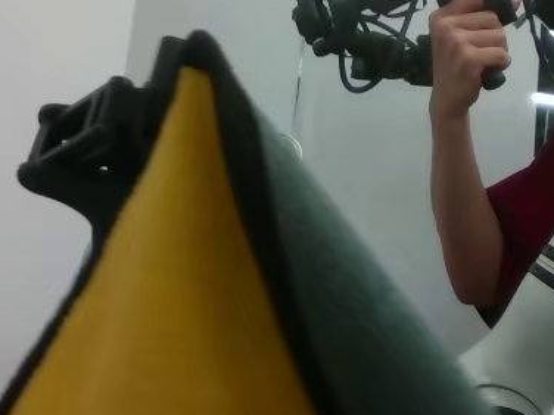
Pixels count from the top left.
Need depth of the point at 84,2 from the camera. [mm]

Roughly 817 mm.

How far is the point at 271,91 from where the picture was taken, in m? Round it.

Approximately 1.47 m.

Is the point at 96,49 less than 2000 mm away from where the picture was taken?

yes

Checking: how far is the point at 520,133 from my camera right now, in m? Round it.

1.54 m from the camera.

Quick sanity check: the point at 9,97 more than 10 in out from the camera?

yes

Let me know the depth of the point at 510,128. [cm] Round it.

Around 154 cm.

